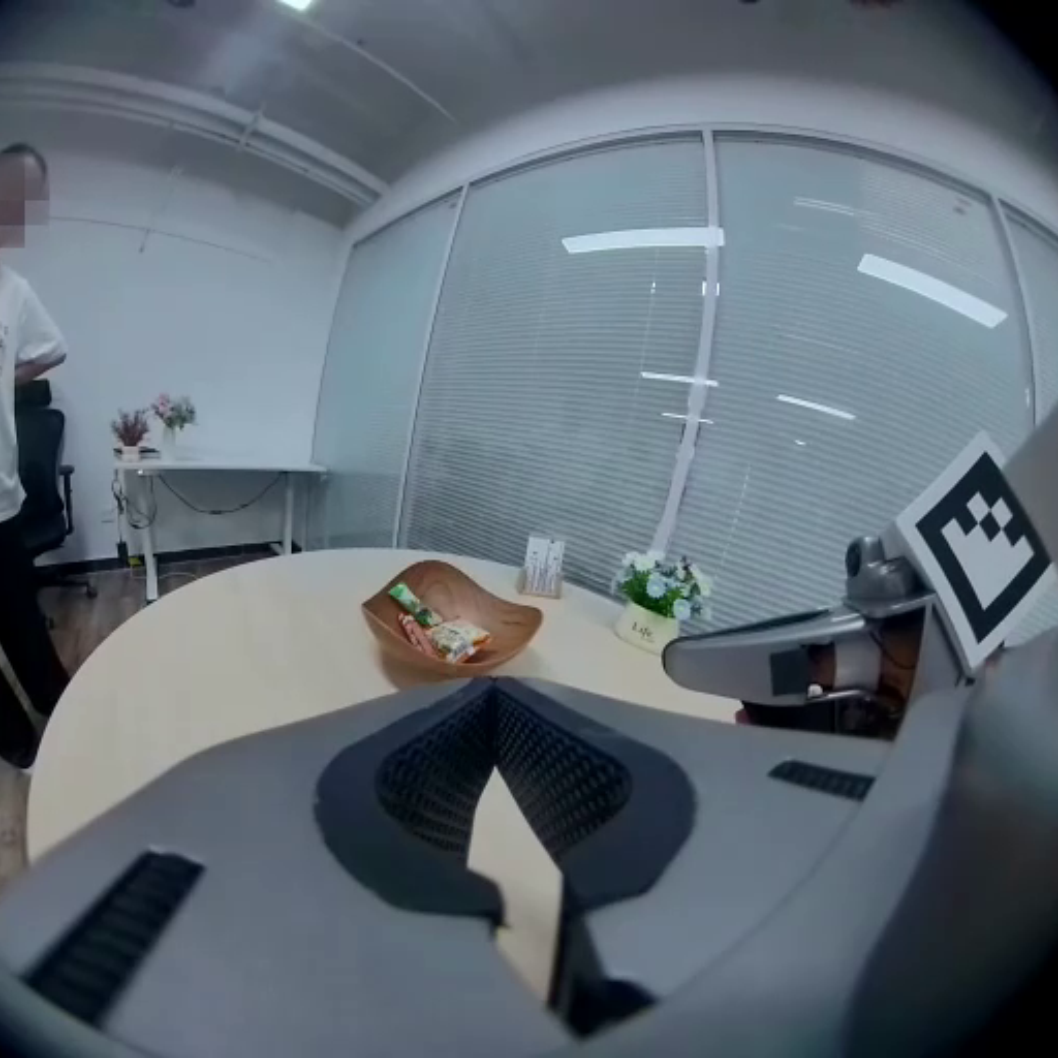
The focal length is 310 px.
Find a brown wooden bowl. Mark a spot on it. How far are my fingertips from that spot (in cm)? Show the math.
Where the fingertips would meet: at (511, 672), depth: about 11.0 cm
Brown wooden bowl: at (441, 585), depth: about 52.3 cm
Ahead = object depth - fingertip depth = 52.3 - 11.0 = 41.3 cm
Right of the fingertips: about -9.1 cm
Down from the fingertips: about 4.4 cm
Distance = sqrt(ahead^2 + right^2 + down^2) = sqrt(41.3^2 + (-9.1)^2 + 4.4^2) = 42.5 cm
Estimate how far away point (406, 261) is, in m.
1.339
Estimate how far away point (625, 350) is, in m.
0.817
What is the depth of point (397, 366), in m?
1.391
